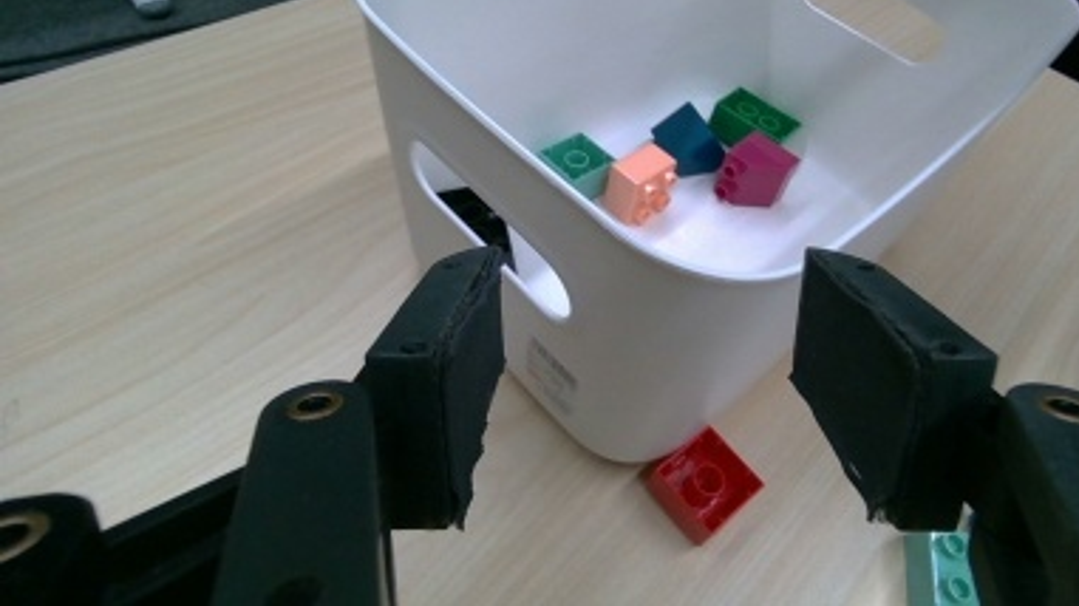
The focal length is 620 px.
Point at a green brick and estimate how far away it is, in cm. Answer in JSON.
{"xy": [743, 114], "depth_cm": 37.6}
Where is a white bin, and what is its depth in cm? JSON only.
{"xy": [553, 32], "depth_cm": 29.7}
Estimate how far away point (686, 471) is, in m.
0.25
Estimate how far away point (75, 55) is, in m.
1.30
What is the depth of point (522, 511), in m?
0.24
